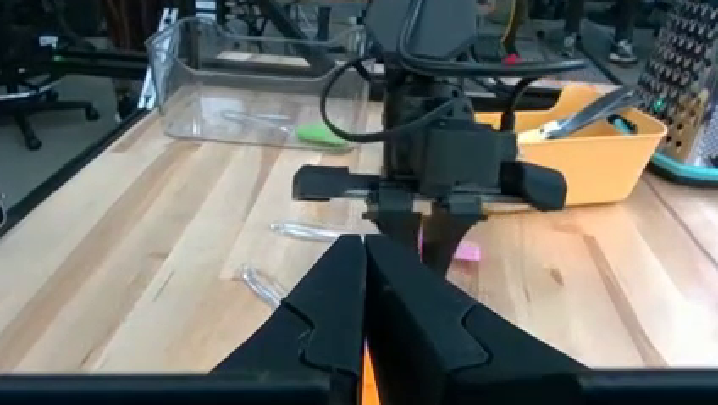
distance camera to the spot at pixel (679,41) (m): 0.59
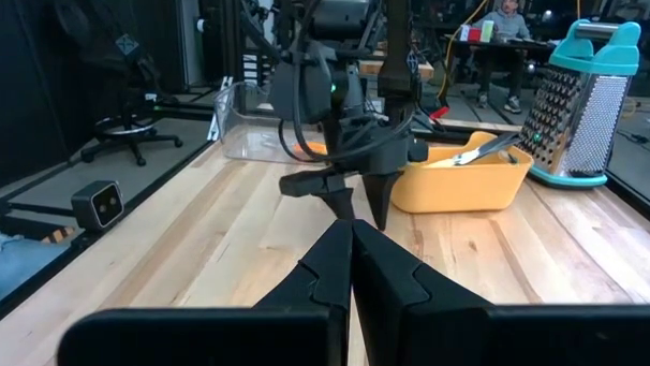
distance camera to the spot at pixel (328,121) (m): 0.37
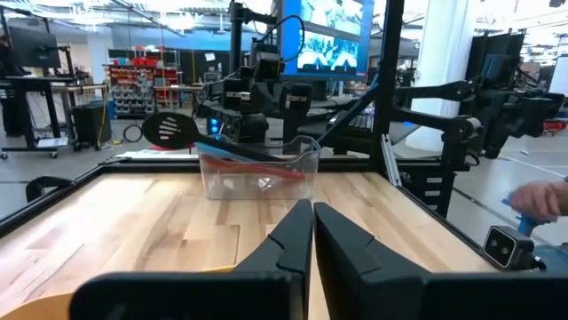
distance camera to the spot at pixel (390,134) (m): 0.75
